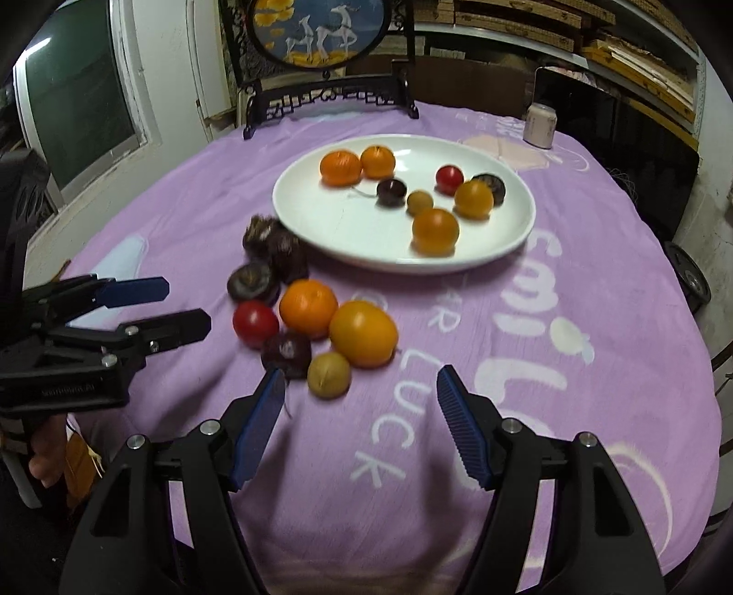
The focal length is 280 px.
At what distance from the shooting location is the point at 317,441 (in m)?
0.138

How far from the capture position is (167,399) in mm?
148

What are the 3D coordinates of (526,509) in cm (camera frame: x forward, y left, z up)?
(4.3, -3.7, -4.8)

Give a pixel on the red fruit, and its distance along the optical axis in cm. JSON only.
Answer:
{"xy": [256, 324], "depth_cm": 16.6}

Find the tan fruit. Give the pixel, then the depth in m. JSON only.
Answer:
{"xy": [329, 375], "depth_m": 0.146}

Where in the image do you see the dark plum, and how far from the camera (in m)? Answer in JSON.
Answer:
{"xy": [287, 352], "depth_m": 0.152}

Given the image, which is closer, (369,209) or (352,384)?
(352,384)

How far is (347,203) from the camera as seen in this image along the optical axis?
10.71 inches

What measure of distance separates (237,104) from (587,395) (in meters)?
1.783

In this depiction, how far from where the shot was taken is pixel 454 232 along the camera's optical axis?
196 millimetres

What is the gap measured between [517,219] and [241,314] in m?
0.241

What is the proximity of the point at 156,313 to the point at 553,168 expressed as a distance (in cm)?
56.3

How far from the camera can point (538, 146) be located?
424mm

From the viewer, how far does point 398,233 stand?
0.783 feet

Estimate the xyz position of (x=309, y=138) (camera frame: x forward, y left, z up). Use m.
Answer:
(0.443, 0.097, 0.289)

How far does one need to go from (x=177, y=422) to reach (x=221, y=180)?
35.4 cm

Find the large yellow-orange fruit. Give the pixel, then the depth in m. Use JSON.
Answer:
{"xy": [363, 333], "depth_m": 0.151}

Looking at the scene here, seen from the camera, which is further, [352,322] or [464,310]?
[464,310]

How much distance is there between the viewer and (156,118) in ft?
2.822

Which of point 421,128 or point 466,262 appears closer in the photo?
point 466,262

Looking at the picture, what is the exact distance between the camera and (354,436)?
5.52 inches
